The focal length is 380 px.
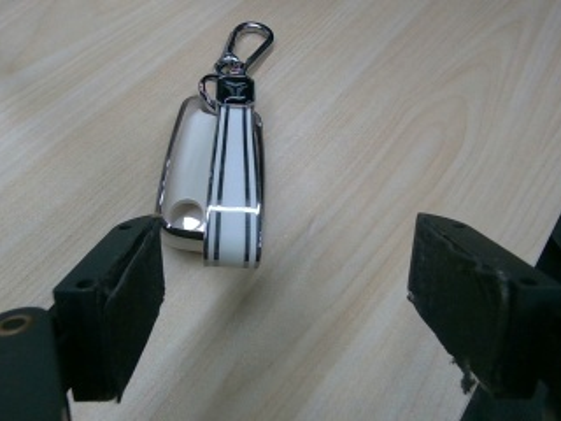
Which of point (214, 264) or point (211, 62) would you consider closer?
point (214, 264)

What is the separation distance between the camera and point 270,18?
210 mm

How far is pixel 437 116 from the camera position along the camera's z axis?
0.188 m

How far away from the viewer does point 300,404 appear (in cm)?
12.3

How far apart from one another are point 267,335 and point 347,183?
2.84 inches

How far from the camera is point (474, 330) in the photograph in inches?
2.95

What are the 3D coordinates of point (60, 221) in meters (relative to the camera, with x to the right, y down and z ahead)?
(-0.086, 0.004, 0.143)

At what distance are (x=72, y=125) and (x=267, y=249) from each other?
104mm

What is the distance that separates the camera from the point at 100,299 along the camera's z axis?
0.063 m

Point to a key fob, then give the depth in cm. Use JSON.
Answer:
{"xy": [213, 178], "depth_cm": 12.8}

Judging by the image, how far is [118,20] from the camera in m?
0.198

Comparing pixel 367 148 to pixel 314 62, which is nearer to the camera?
pixel 367 148

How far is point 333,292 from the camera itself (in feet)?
0.465

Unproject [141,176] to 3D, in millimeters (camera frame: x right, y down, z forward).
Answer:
(-58, -14, 156)

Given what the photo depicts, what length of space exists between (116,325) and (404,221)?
0.403ft

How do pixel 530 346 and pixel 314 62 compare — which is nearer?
pixel 530 346

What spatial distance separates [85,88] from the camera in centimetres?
17.4

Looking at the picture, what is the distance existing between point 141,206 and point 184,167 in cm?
2.5
